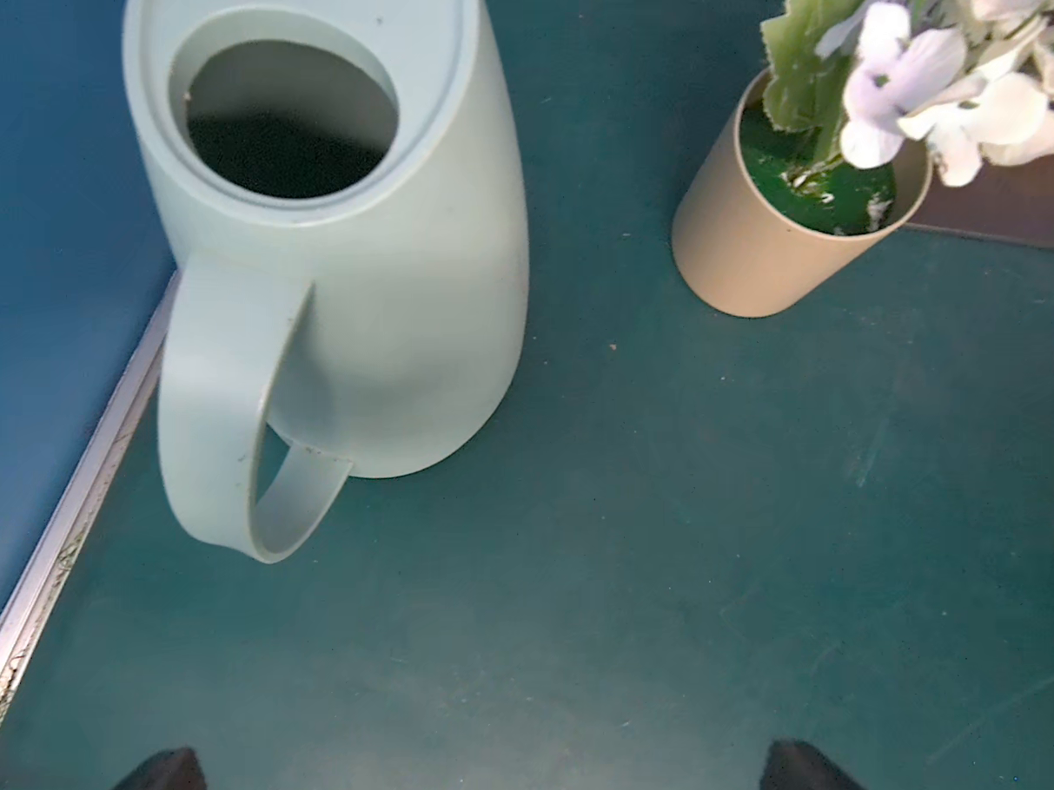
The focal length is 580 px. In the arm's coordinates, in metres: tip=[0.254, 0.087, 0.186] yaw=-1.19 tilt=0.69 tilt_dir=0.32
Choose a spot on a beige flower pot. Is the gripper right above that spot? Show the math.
Beige flower pot: pixel (747, 259)
Spot straight below the gripper: (466, 615)
Gap right in the picture: about 0.121 m
Gap up in the picture: about 0.144 m
Picture right, in the arm's axes = (cos(yaw), sin(yaw)) = (cos(-1.19), sin(-1.19)) = (0.372, -0.928)
Picture up, in the arm's axes = (-sin(yaw), cos(yaw)) = (0.928, 0.372)
Move = gap right * picture right + gap up * picture up = 0.121 * (0.372, -0.928) + 0.144 * (0.928, 0.372) = (0.179, -0.059) m
Target = tip + move = (0.254, 0.087) + (0.179, -0.059) = (0.433, 0.028) m
Distance to move = sqrt(0.179^2 + (-0.059)^2) = 0.188 m
Lined up (within 0.02 m)? 0.188 >= 0.02, so no
